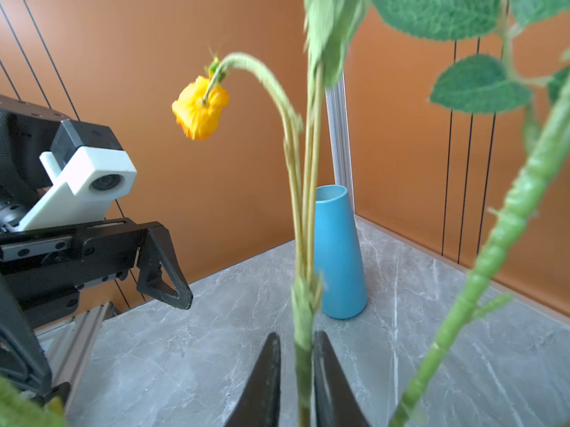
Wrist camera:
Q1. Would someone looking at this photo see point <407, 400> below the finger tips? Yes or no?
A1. yes

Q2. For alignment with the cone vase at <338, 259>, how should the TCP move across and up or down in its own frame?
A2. right by 7.3 centimeters, then down by 16.1 centimeters

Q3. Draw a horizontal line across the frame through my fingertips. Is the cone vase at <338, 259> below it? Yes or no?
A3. no

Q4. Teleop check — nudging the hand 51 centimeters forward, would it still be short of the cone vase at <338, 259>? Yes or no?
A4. no

